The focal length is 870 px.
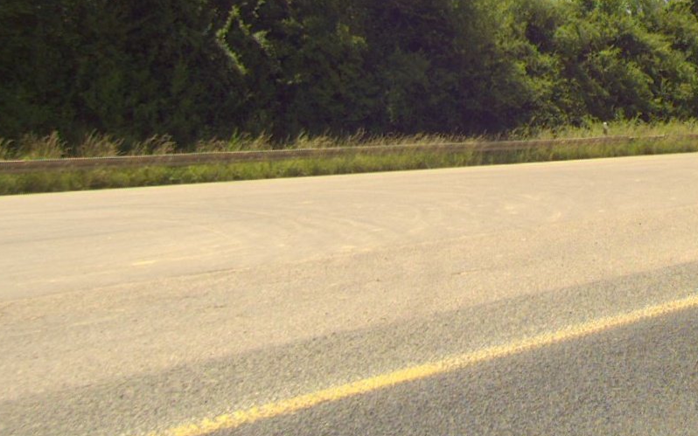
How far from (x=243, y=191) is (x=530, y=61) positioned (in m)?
21.2

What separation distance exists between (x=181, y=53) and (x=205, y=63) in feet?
2.72

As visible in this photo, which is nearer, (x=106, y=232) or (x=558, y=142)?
(x=106, y=232)

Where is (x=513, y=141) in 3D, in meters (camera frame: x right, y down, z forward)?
(5.88, -2.60, 30.73)

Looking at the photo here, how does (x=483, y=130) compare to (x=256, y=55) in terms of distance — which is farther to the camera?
(x=483, y=130)

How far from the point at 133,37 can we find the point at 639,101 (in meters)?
23.5

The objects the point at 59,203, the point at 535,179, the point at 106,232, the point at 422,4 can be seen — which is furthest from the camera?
the point at 422,4

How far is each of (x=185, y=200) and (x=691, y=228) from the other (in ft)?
35.8

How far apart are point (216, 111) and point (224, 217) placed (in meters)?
17.1

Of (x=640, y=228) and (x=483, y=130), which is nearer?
(x=640, y=228)

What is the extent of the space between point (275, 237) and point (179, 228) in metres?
2.16

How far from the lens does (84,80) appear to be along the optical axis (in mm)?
29027

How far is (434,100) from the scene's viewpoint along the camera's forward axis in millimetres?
32169

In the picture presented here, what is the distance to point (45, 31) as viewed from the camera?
28.0m

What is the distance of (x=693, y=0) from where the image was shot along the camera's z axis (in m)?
49.5

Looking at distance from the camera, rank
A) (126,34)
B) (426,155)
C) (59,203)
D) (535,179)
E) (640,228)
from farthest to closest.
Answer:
(126,34) > (426,155) > (535,179) > (59,203) > (640,228)

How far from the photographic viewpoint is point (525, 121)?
35699 mm

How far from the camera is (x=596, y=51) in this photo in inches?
1649

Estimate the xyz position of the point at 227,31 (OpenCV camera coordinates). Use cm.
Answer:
(-430, -645, 3168)

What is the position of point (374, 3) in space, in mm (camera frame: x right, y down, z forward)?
(1026, -8377, 35013)

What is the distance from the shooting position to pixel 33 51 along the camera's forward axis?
2788cm

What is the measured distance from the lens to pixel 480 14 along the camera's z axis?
33.8m

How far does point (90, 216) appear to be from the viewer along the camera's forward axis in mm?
15441
